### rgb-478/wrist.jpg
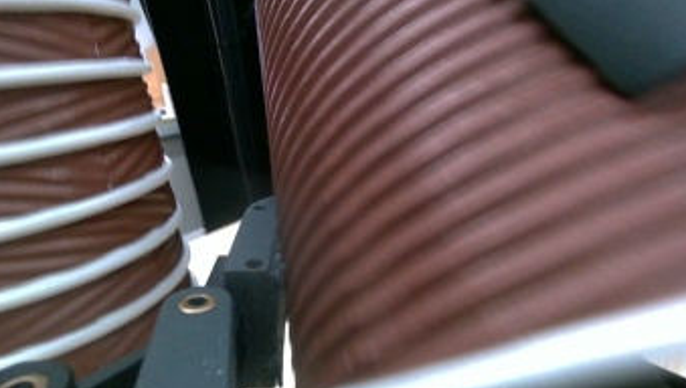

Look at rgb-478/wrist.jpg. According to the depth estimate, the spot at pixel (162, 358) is 6.5 centimetres from the camera.
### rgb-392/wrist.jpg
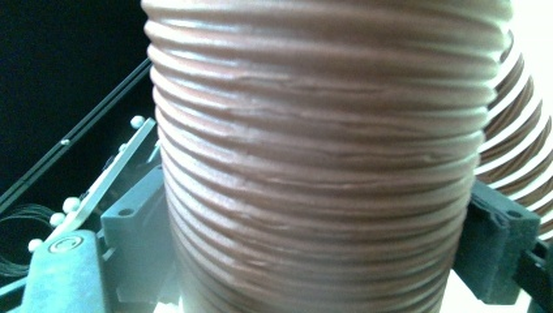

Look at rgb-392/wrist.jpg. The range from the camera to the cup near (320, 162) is 4.9 centimetres.
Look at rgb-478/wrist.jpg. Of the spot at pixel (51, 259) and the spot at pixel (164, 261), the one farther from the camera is the spot at pixel (164, 261).
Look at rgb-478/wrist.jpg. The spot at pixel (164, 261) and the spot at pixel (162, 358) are 5.9 centimetres apart.
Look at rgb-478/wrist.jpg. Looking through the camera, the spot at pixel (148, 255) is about 11.3 centimetres away.
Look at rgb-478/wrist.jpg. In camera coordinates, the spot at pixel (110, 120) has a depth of 10.3 centimetres.
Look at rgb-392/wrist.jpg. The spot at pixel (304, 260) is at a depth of 5.4 centimetres.
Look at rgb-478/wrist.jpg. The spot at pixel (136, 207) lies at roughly 11.0 centimetres from the camera.
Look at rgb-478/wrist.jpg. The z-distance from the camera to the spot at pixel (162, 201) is 12.1 centimetres.
